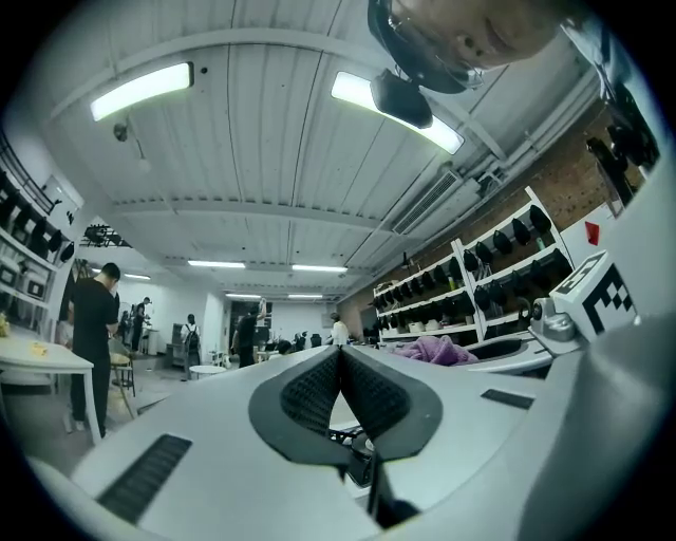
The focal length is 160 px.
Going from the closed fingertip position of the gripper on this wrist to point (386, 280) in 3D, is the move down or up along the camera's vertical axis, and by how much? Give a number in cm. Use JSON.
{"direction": "down", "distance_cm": 27.9}

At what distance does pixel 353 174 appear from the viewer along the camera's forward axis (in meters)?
1.84

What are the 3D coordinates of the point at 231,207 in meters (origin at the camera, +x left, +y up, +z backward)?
(1.483, 0.852, -1.949)

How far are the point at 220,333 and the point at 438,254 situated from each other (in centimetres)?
589.9

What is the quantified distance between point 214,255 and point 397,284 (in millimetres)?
4076

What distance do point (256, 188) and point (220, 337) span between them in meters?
4.42

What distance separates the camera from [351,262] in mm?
4332

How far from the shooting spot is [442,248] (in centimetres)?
252.4

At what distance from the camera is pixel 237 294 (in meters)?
4.30

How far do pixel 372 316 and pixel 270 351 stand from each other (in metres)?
2.72

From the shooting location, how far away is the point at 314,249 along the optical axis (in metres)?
3.54

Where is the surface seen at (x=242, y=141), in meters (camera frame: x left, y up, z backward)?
(0.990, 1.333, -1.271)

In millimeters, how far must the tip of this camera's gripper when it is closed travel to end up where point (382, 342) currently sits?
3139

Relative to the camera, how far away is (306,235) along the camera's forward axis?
2990mm

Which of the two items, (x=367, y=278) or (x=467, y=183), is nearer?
(x=467, y=183)

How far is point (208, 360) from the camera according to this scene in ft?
11.22

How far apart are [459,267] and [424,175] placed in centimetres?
122.6

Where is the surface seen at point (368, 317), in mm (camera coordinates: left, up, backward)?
(-827, -1318, -4081)

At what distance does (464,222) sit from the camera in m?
2.11

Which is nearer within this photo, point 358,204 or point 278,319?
point 358,204

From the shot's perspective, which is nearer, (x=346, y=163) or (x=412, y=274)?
(x=346, y=163)

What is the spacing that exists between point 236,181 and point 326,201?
4.191 feet

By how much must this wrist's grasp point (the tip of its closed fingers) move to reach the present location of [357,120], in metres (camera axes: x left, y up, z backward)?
(-0.194, 1.483, -1.115)

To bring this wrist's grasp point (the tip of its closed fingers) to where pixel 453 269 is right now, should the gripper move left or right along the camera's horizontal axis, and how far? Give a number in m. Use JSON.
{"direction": "right", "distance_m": 1.361}

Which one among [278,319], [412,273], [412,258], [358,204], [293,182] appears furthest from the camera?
[278,319]

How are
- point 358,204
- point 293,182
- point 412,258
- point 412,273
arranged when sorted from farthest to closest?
point 412,258 > point 412,273 > point 358,204 > point 293,182

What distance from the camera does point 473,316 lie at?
1370 millimetres
